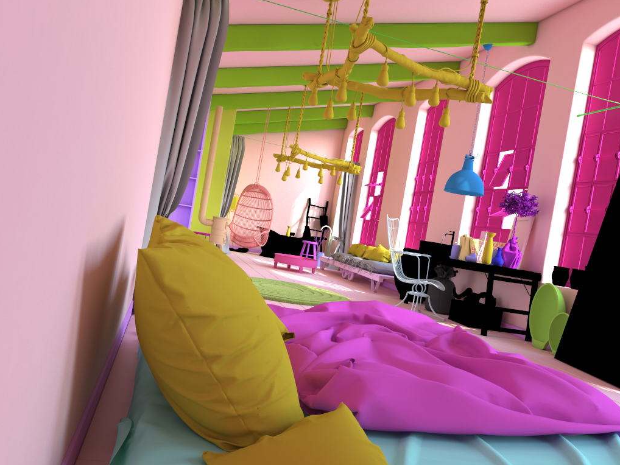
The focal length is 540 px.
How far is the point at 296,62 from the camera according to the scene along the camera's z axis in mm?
8316

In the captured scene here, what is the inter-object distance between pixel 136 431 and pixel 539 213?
6.06 metres

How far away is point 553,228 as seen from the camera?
6398 mm

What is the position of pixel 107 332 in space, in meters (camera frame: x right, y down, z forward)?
(-0.88, 0.43, 2.33)

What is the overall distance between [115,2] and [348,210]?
1234 centimetres

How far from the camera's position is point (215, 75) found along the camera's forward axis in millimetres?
4598

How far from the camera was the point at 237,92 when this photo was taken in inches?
404

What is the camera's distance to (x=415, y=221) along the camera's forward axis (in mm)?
10387

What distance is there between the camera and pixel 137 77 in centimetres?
185

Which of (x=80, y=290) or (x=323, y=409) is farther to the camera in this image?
(x=323, y=409)

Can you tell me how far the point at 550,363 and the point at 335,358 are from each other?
3.70 meters

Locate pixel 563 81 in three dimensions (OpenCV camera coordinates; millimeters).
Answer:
(3082, -1843, 6598)

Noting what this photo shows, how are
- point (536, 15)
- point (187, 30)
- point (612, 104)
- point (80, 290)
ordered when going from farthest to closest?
point (536, 15)
point (612, 104)
point (187, 30)
point (80, 290)

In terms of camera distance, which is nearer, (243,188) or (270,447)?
(270,447)

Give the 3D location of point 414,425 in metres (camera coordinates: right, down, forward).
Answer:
(0.35, 0.65, 1.80)

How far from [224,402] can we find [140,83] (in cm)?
122

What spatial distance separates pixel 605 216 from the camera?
214 inches

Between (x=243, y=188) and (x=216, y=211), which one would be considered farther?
(x=243, y=188)

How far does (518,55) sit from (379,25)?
88.2 inches

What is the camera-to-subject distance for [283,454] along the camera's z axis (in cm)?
135

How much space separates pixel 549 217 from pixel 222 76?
16.6 feet

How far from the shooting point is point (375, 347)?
8.18 ft

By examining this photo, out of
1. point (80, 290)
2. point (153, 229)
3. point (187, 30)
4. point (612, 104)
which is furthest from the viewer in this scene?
point (612, 104)
